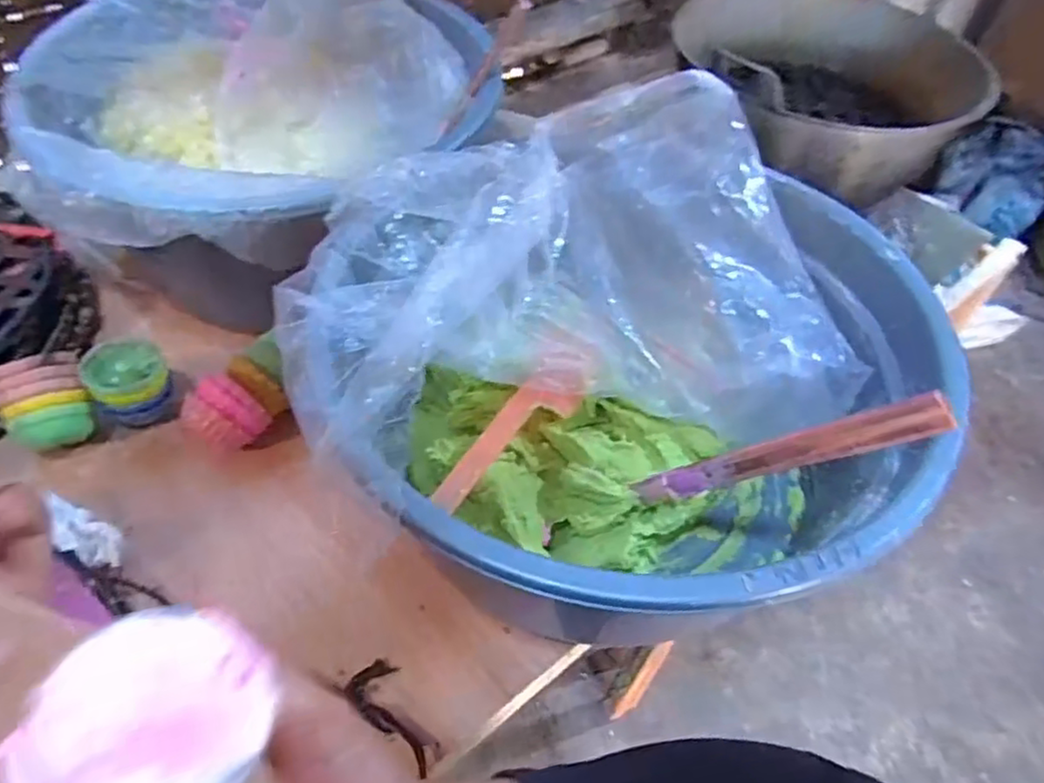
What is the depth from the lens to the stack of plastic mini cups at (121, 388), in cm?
58.4
